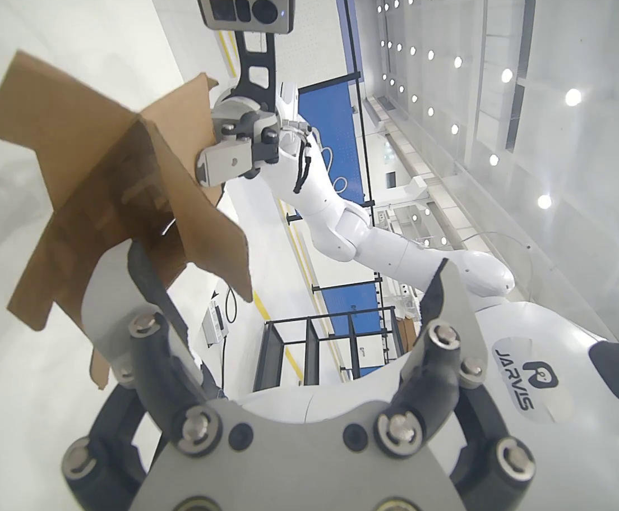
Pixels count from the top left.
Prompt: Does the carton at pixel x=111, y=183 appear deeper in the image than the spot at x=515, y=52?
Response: no

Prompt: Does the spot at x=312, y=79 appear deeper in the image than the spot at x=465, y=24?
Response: no

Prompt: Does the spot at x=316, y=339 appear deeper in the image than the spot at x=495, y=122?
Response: no

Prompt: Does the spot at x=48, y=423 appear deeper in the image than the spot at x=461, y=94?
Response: no

